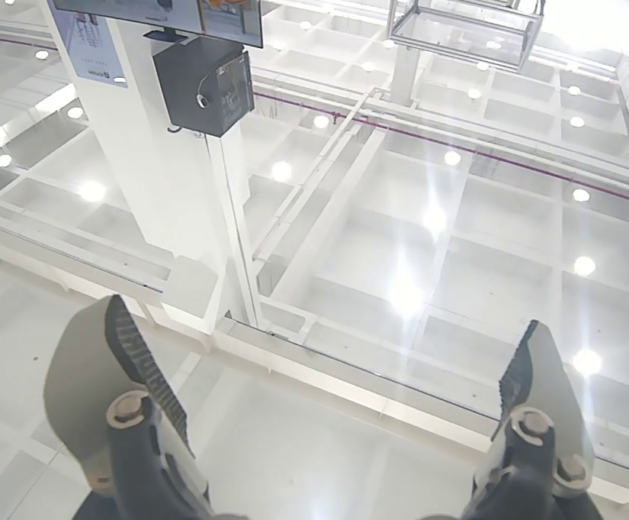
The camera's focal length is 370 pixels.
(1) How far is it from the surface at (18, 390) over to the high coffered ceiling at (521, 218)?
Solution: Roughly 527.6 cm in a straight line.
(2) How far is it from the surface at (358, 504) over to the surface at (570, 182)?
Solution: Roughly 434.0 cm in a straight line.
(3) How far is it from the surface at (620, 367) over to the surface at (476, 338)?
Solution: Roughly 134.6 cm in a straight line.
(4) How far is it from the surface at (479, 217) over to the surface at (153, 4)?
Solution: Roughly 357.6 cm in a straight line.
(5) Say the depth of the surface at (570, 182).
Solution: About 426.9 cm.
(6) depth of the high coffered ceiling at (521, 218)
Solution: Approximately 395.4 cm.
